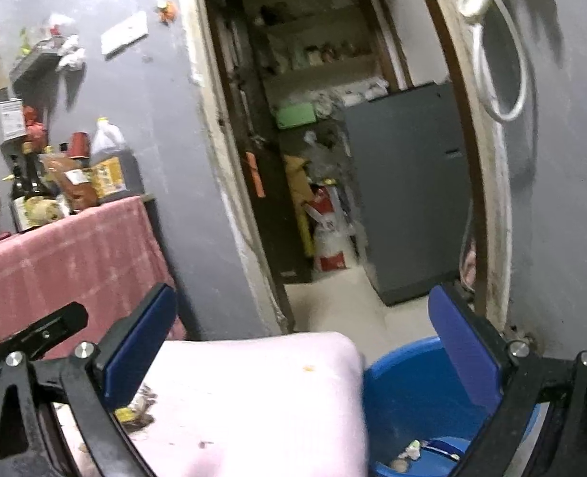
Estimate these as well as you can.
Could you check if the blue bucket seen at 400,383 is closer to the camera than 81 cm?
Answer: yes
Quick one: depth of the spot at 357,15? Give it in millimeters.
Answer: In camera coordinates, the spot at 357,15 has a depth of 1543 mm.
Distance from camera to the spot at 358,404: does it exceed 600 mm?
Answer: no
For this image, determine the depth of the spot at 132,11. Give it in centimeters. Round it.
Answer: Looking through the camera, the spot at 132,11 is about 58 cm away.
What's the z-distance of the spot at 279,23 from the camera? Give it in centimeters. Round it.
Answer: The z-distance from the camera to the spot at 279,23 is 162 cm.
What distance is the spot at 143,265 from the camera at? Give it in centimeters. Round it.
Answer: Looking through the camera, the spot at 143,265 is about 65 cm away.
